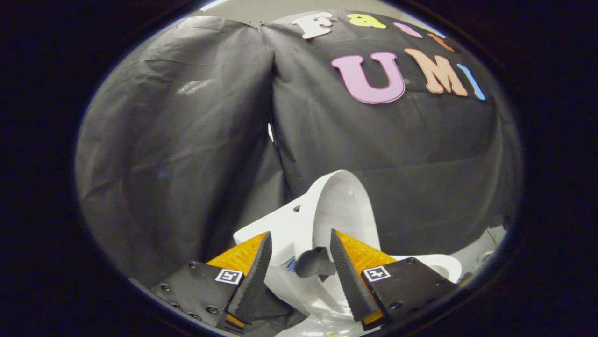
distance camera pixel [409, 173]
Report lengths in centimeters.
Estimated at 54.3cm.
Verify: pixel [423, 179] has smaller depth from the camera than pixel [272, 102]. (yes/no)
Yes.
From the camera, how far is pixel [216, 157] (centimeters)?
Depth: 40.2cm.
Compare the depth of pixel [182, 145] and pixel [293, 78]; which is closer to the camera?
Pixel [182, 145] is in front.
